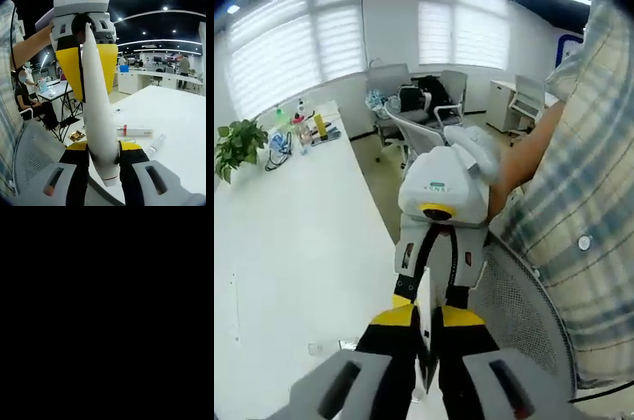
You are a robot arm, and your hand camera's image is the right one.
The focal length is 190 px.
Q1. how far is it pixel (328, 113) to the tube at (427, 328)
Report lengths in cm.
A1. 147.2

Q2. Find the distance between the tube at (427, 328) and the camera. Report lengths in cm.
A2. 8.1

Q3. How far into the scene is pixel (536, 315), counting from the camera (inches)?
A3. 7.5

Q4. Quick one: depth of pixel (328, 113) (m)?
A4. 1.107

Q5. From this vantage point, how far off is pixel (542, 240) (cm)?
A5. 18.5

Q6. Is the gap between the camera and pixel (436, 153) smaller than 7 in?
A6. yes

